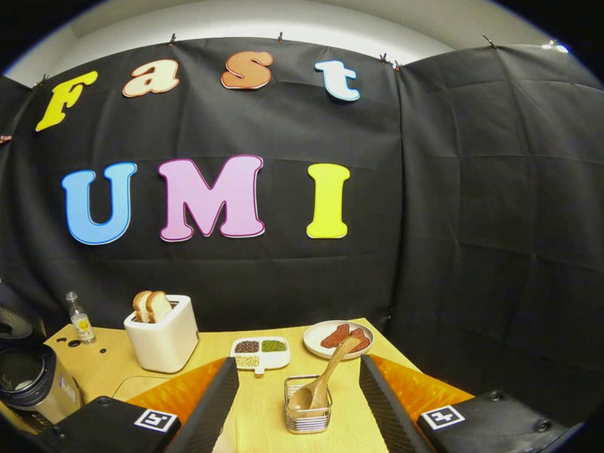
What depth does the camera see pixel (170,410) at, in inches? About 2.5 inches.
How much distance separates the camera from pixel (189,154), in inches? Roughly 29.2 inches from the viewpoint.
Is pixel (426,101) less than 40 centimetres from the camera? no
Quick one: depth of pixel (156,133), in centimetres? I'd say 69.7 centimetres.
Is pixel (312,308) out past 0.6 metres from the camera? yes
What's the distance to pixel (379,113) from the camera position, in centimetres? Maybe 104.2 centimetres.
